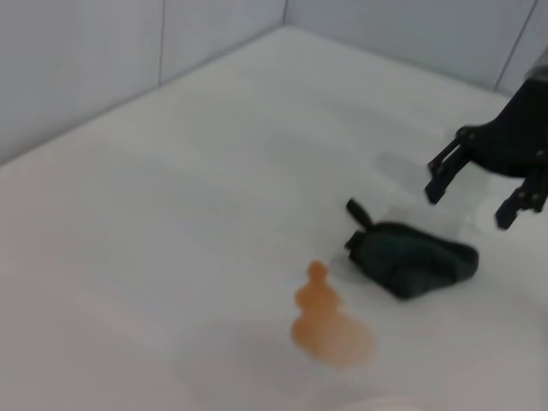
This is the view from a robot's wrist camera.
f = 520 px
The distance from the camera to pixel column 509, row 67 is 85 cm.
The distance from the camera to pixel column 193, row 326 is 38 cm.
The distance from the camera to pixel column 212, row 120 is 63 cm.
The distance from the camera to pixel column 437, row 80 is 89 cm.
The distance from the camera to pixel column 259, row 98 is 71 cm.
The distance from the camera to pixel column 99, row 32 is 54 cm.
